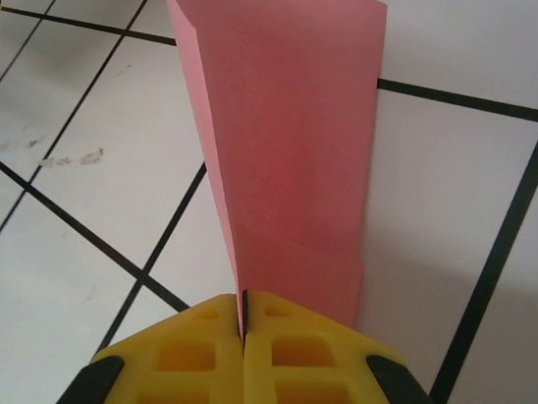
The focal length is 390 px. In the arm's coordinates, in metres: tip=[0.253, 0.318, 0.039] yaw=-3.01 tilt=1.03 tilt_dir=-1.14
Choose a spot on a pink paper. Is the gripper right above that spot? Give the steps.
Pink paper: pixel (285, 129)
Spot straight below the gripper: (287, 328)
Gap right in the picture ≈ 0.006 m
Gap up in the picture ≈ 0.068 m
Picture right, in the arm's axes = (cos(yaw), sin(yaw)) = (cos(-3.01), sin(-3.01)) = (-0.991, -0.131)
Picture up, in the arm's axes = (-sin(yaw), cos(yaw)) = (0.131, -0.991)
Move = gap right · picture right + gap up · picture up = 0.006 · (-0.991, -0.131) + 0.068 · (0.131, -0.991) = (0.003, -0.068) m
New position = tip + move = (0.253, 0.318) + (0.003, -0.068) = (0.256, 0.250) m
Length of the move = √(0.003² + (-0.068)²) = 0.068 m
Lined up (within 0.02 m)? 0.068 ≥ 0.02, so no
